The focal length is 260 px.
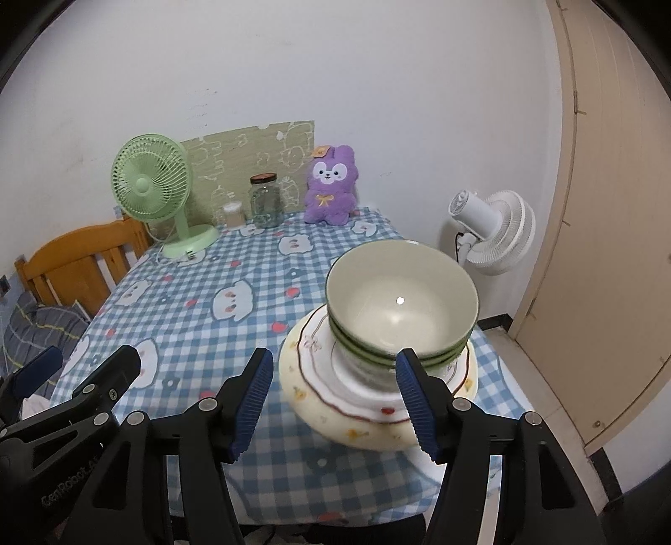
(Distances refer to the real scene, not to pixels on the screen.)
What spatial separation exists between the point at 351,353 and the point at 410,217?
2.400 feet

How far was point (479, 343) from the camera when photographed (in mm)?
307

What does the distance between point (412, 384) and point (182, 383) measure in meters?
0.298

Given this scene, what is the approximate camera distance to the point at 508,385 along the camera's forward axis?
0.801ft

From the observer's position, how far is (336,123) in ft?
2.016

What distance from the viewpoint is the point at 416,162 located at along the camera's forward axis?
710mm

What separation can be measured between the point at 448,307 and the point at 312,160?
60.7 cm

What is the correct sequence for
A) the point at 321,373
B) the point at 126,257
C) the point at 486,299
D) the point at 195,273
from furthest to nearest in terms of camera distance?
the point at 486,299, the point at 126,257, the point at 195,273, the point at 321,373

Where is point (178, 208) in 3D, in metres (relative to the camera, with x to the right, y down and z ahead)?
(-0.354, -0.183, 0.494)

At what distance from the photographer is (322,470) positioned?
0.635 feet

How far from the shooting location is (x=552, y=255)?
34.23 inches

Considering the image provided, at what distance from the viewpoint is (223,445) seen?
0.062 metres

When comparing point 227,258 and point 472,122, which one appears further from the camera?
point 472,122

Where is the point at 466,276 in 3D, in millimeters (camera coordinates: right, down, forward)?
(116, -10, 205)

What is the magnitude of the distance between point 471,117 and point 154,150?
2.976 ft

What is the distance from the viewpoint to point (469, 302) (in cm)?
19.3

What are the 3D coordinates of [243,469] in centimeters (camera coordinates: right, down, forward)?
(-8.6, 17.2, 19.1)

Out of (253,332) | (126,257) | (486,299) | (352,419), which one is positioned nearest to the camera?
(352,419)

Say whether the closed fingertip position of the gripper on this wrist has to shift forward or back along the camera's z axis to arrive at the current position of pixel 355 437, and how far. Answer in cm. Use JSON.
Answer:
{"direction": "forward", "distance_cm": 5.4}

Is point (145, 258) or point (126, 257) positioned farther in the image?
point (126, 257)

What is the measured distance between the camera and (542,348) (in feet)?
3.174

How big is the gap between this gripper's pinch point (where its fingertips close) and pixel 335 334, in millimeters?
70

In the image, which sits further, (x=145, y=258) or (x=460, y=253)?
(x=460, y=253)

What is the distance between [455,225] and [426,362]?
848mm

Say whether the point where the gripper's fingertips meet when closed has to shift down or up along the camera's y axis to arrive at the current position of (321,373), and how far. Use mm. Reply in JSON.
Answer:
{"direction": "down", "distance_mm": 45}

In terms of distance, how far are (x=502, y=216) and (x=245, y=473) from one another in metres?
0.838

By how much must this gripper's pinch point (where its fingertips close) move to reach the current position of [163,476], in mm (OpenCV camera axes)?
(-55, 24, -77)
